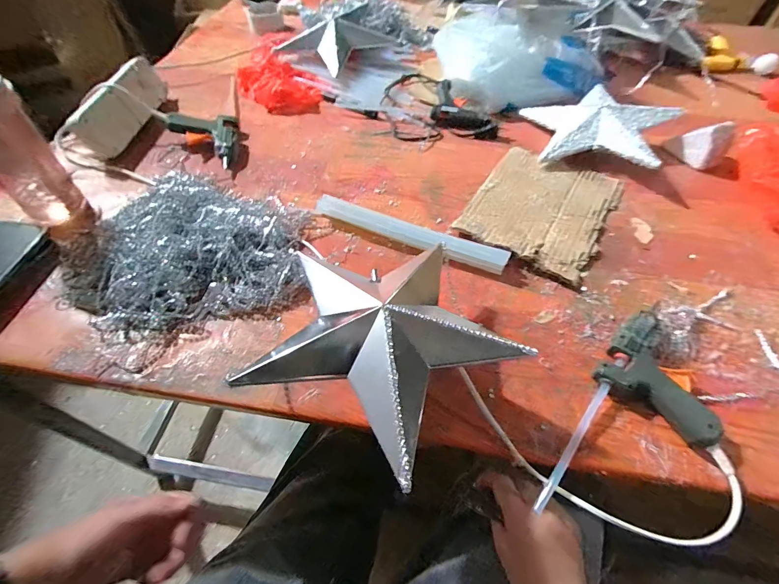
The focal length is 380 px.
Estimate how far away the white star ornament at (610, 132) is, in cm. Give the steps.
Edge pixels: (520, 111), (676, 118)
Actual size ≈ 26.6 cm
Size in pixels = √((676 - 520)² + (118 - 111)²) = 156 px
Distance from the camera = focal length · actual size / size in pixels = 380 · 26.6 / 156 = 64.8 cm
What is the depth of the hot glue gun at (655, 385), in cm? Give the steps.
Edge pixels: (630, 317), (709, 447)
Actual size ≈ 15.5 cm
Size in pixels = √((709 - 630)² + (447 - 317)²) = 152 px
Distance from the camera = focal length · actual size / size in pixels = 380 · 15.5 / 152 = 38.8 cm
